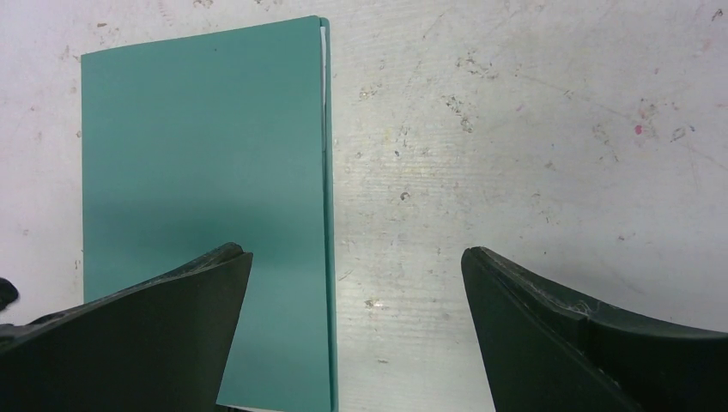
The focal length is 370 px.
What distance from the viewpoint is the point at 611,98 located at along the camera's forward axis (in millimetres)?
227

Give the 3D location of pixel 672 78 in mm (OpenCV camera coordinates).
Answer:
(184, -75, 217)

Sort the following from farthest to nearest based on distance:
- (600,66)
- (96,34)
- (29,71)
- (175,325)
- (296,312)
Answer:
(29,71)
(96,34)
(296,312)
(600,66)
(175,325)

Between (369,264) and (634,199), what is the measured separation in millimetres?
173

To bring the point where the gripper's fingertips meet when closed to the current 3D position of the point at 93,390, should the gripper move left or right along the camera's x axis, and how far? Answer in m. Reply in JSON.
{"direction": "left", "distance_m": 0.045}

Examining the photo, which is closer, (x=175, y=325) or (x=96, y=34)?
(x=175, y=325)

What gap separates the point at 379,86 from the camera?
0.893ft

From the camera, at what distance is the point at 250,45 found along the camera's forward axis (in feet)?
1.011

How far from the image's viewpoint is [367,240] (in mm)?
273

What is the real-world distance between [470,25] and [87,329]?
26.8 centimetres

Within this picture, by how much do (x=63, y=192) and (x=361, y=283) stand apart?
330mm

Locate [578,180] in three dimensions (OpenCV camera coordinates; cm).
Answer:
(13.6, -1.5, 23.2)

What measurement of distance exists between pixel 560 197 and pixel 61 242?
1.499 feet

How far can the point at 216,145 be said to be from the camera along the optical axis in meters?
0.317

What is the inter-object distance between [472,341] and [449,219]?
83 millimetres

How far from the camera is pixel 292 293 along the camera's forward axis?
29.2cm

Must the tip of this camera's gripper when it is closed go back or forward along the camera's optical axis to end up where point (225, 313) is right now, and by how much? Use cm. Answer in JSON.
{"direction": "back", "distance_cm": 2.3}

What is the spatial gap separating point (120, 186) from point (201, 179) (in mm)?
95

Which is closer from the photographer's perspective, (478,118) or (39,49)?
(478,118)

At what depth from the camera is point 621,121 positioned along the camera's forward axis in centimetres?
22.5

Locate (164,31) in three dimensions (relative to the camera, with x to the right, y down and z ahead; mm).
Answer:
(-181, -160, 338)

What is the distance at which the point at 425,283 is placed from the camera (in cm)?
26.0

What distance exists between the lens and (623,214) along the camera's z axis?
0.223 m

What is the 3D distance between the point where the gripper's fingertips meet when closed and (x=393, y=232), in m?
0.121

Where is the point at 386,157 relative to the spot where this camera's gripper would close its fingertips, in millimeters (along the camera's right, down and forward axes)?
(21, -53, 120)

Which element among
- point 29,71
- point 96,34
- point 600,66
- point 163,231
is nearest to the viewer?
point 600,66

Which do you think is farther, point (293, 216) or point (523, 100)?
point (293, 216)
